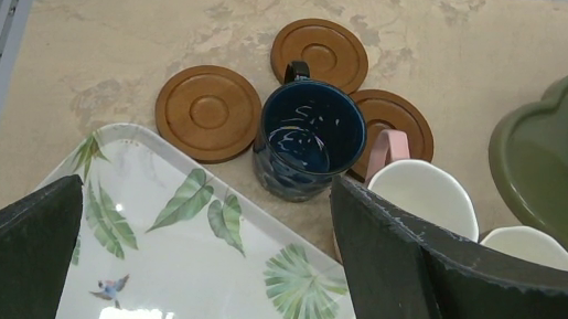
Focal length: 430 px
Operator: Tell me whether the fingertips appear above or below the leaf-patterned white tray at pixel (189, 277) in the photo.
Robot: Above.
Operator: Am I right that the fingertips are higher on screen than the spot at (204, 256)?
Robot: Yes.
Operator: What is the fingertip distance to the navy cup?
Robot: 28.3 cm.
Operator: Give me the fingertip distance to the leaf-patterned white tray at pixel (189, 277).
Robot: 24.9 cm.
